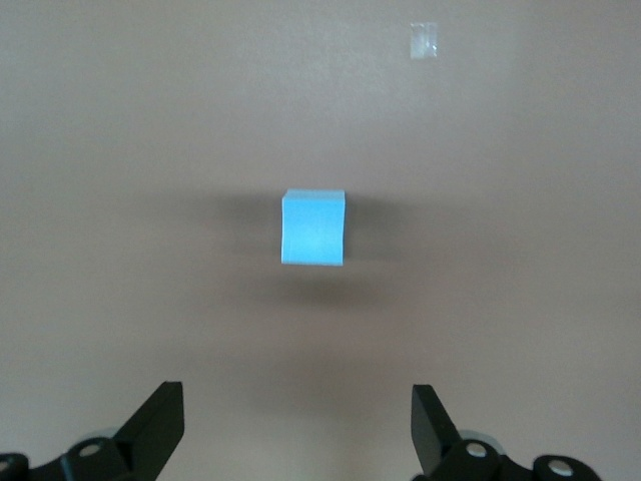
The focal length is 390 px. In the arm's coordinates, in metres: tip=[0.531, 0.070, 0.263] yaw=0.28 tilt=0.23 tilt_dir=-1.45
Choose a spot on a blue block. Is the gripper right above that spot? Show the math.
Blue block: pixel (312, 227)
Where the gripper would land: (319, 245)
Error right in the image ≈ -0.006 m
Error up in the image ≈ 0.015 m
Image right, in the arm's axes = (cos(yaw), sin(yaw)) = (cos(0.28), sin(0.28)) = (0.961, 0.276)
Image up, in the arm's axes = (-sin(yaw), cos(yaw)) = (-0.276, 0.961)
Move = error right * image right + error up * image up = -0.006 * (0.961, 0.276) + 0.015 * (-0.276, 0.961) = (-0.010, 0.013) m
Target = tip + move = (0.531, 0.070) + (-0.010, 0.013) = (0.521, 0.083) m
Distance to move = sqrt((-0.010)^2 + 0.013^2) = 0.016 m
Lined up (within 0.02 m)? 0.016 < 0.02, so yes
